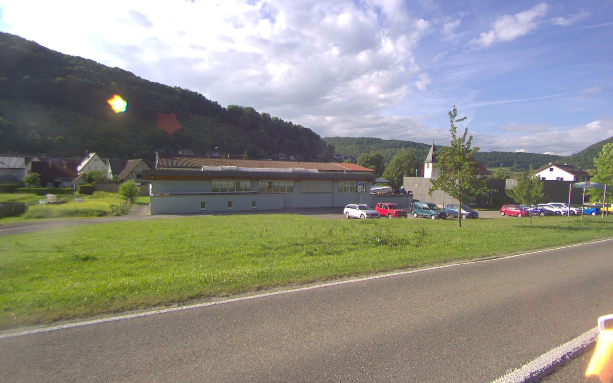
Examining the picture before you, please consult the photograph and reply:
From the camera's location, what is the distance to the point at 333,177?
46523mm

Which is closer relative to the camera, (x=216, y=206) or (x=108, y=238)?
(x=108, y=238)

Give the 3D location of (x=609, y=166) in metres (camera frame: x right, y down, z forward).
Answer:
(33.30, -2.95, 34.85)

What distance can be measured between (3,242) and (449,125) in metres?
22.5

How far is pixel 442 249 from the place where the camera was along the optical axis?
8.59 m

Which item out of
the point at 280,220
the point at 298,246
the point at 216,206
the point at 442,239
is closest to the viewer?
the point at 298,246

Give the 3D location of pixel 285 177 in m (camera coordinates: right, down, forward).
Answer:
(-3.19, -2.21, 43.34)

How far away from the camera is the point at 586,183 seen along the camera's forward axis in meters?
30.8

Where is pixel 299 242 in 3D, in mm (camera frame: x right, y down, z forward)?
(-322, 1653, 11196)

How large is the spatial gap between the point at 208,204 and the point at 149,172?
753 centimetres

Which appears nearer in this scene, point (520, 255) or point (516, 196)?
point (520, 255)

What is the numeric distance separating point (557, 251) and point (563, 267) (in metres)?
2.39

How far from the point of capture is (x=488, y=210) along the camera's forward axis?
45928 millimetres

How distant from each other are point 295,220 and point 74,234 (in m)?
13.2

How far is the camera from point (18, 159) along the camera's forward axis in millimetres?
75190

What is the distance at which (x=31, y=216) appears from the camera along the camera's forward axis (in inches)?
1123

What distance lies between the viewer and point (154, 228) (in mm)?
16986

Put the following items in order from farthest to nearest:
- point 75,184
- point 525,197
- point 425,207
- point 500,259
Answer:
point 75,184
point 425,207
point 525,197
point 500,259

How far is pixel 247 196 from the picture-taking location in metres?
39.5

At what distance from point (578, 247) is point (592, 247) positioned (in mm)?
601

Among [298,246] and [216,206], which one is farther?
[216,206]

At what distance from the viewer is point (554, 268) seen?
6.37 meters

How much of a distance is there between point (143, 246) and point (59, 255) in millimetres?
2307
